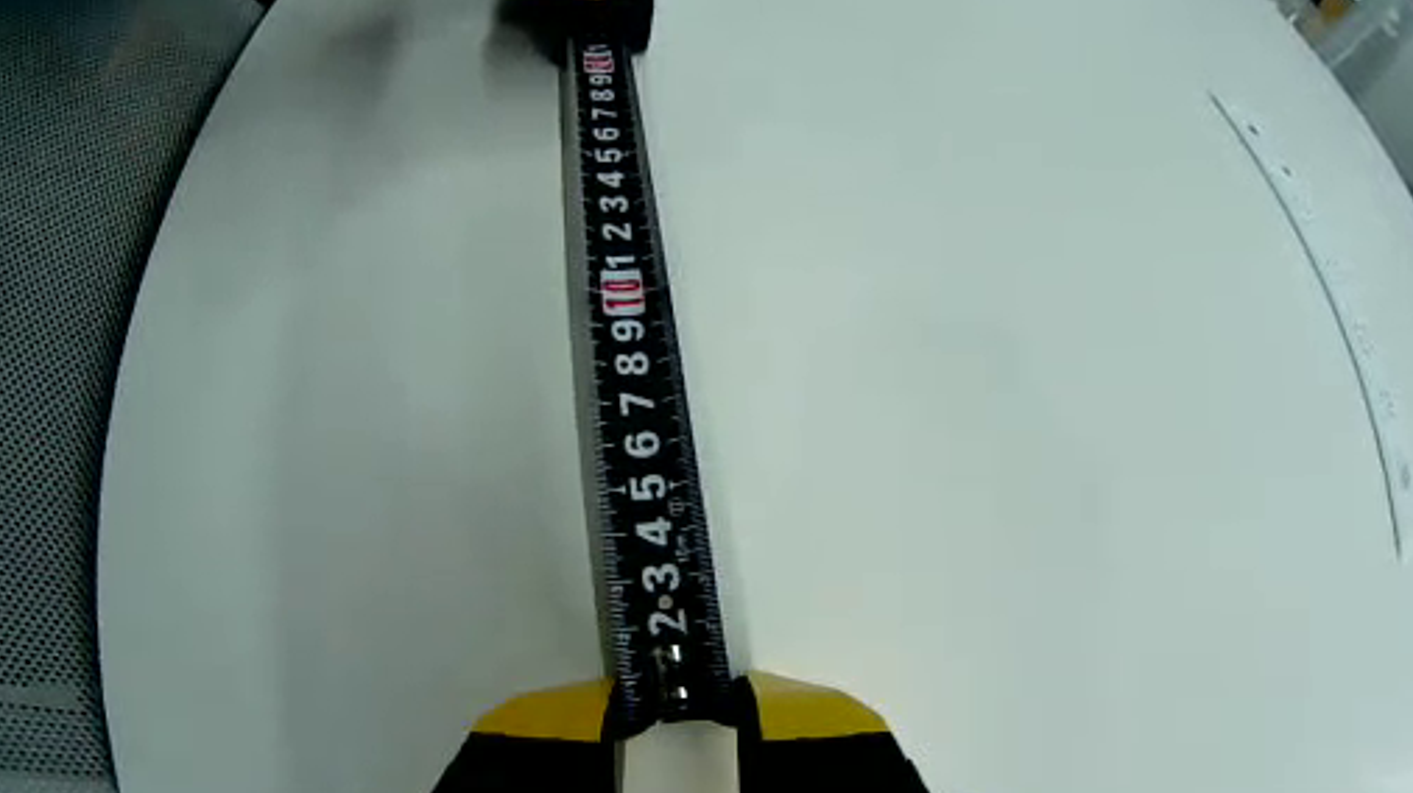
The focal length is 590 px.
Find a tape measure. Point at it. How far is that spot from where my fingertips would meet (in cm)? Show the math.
Where the fingertips would meet: pixel (679, 670), depth ≈ 12.5 cm
Tape measure: pixel (649, 512), depth ≈ 12.5 cm
Ahead = object depth - fingertip depth = 12.5 - 12.5 = 0.0 cm
Right of the fingertips ≈ -0.7 cm
Down from the fingertips ≈ -3.8 cm
Distance = √(ahead² + right² + down²) = √(0.0² + (-0.7)² + (-3.8)²) = 3.9 cm
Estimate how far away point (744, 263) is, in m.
0.17
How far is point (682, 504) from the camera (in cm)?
12.6
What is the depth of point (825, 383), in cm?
15.2
